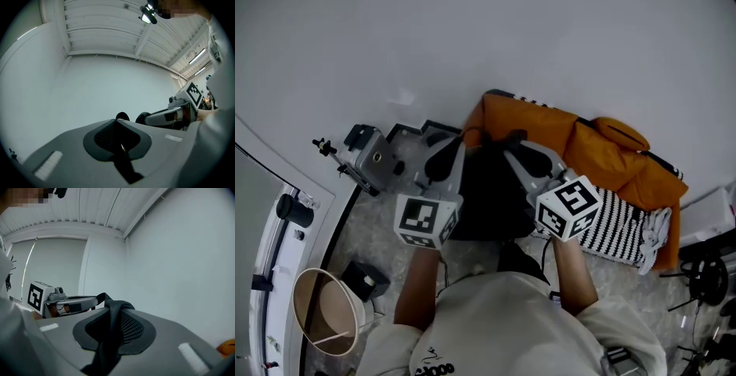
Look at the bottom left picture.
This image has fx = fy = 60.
<question>I want to know how far the spot at (121, 262) is from the camera. Measure in meters.</question>
<answer>1.56</answer>
<question>I want to know how far the spot at (129, 254) is from the camera. Measure in meters.</question>
<answer>1.52</answer>
<question>I want to know how far the spot at (102, 265) is from the camera. Measure in meters.</question>
<answer>1.38</answer>
<question>I want to know how far the spot at (107, 245) is from the camera. Measure in meters.</question>
<answer>1.49</answer>
